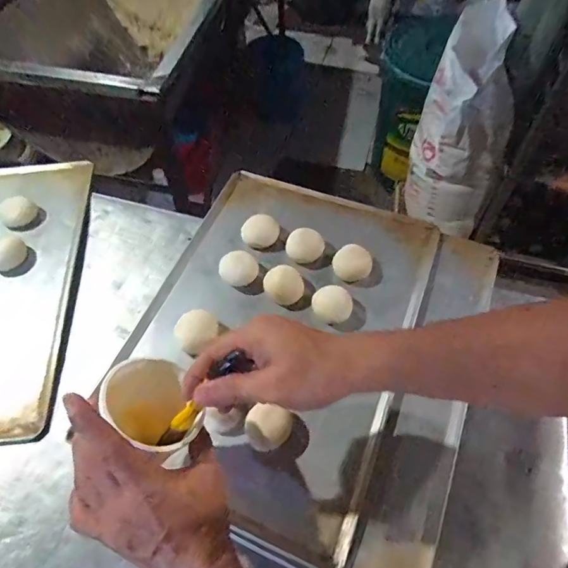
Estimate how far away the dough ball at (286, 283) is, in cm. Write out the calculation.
Edges: (262, 285), (304, 285)
Actual span: about 5.6 cm
Span in the image = 304 - 262 = 42 px
Focal length: about 410 px
Depth = focal length * actual span / span in the image = 410 * 5.6 / 42 = 54.7 cm
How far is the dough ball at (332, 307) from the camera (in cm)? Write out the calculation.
Edges: (311, 304), (353, 304)
Actual span: about 5.5 cm
Span in the image = 353 - 311 = 42 px
Depth = focal length * actual span / span in the image = 410 * 5.5 / 42 = 53.7 cm
